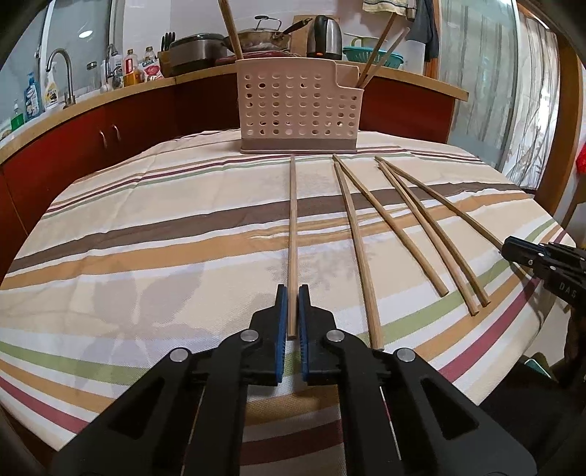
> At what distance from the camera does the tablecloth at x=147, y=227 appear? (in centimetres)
About 18.4 centimetres.
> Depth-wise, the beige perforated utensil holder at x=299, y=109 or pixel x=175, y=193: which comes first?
Pixel x=175, y=193.
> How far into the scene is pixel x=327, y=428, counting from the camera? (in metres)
About 0.075 metres.
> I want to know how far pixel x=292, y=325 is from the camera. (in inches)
About 4.5 inches.
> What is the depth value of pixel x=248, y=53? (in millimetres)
About 716 millimetres.
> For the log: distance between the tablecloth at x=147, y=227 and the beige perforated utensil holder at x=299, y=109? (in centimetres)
About 24.8 centimetres.
